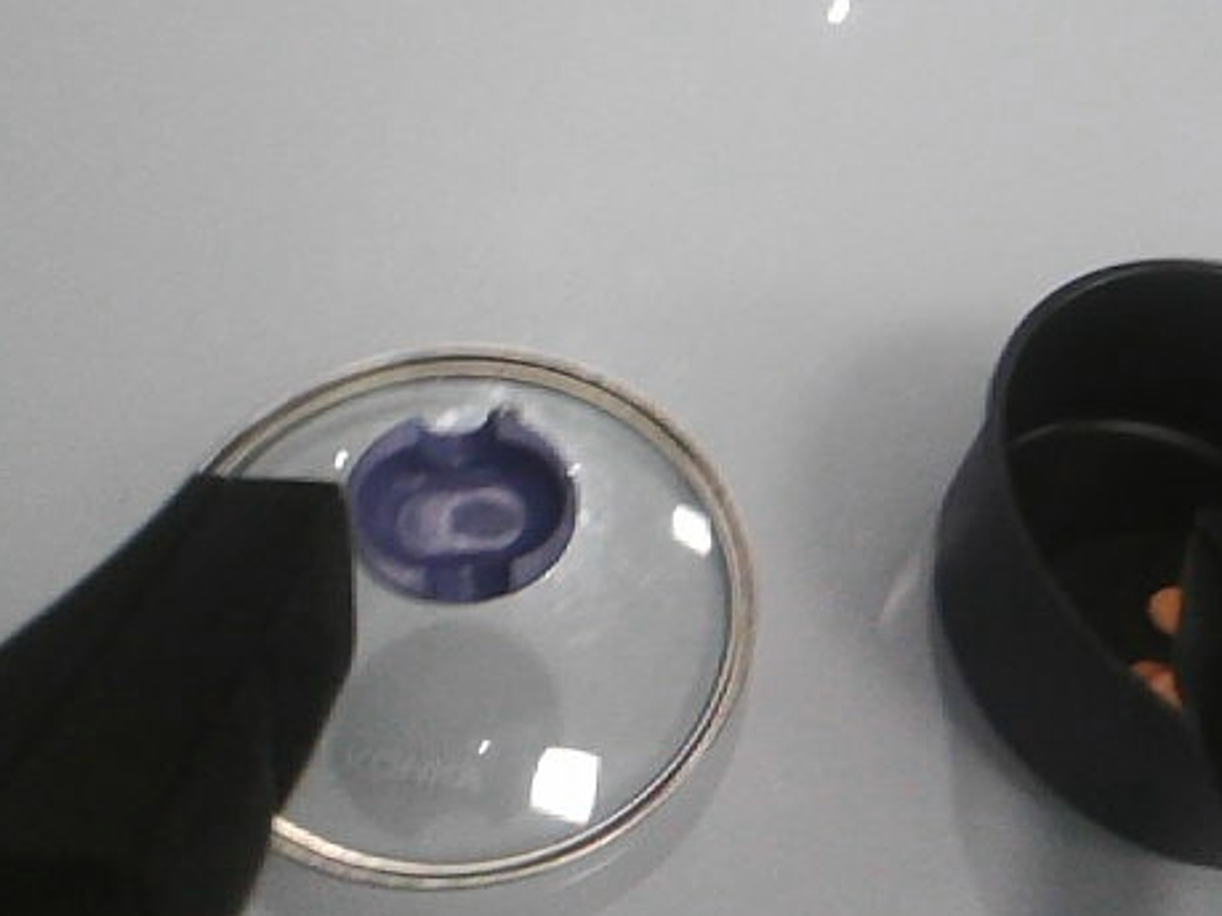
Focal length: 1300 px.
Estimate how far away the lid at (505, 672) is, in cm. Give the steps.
Physical span ≈ 16.8 cm
Edges: (448, 351), (540, 867)
Span in pixels = √((540 - 448)² + (867 - 351)²) = 524 px
Depth = focal length × physical span / span in pixels = 1300 × 16.8 / 524 = 41.7 cm
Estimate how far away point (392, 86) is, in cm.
52.0
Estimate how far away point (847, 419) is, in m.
0.453
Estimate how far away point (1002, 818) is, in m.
0.378
